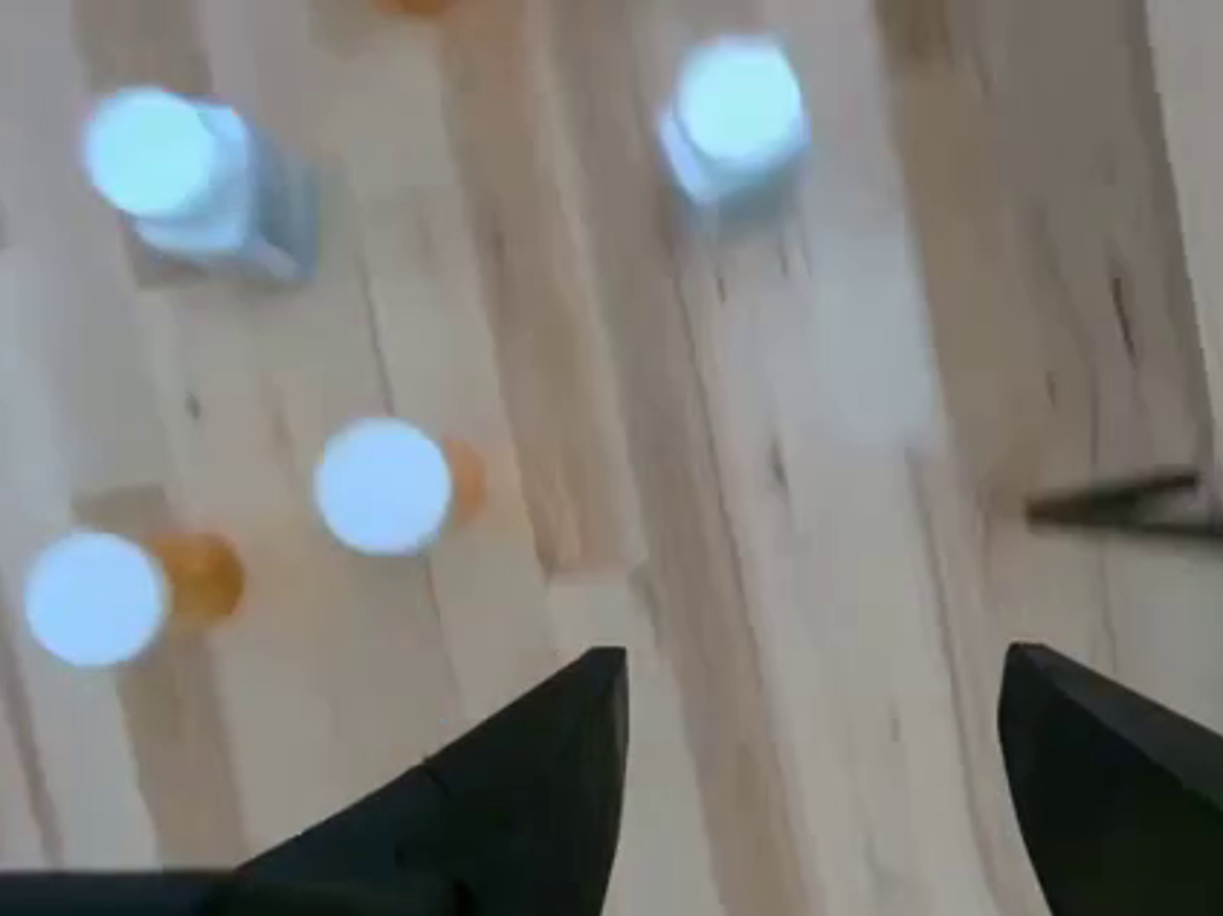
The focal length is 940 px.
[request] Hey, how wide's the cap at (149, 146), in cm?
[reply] That'd be about 4.1 cm.
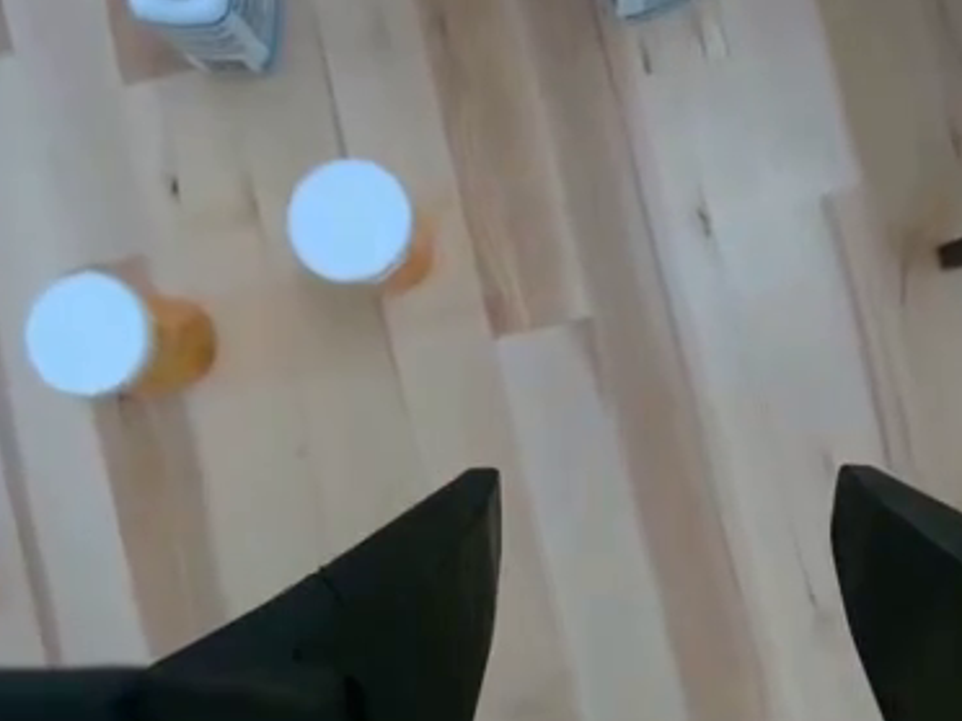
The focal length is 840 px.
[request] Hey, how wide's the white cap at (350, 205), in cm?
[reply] That'd be about 4.5 cm.
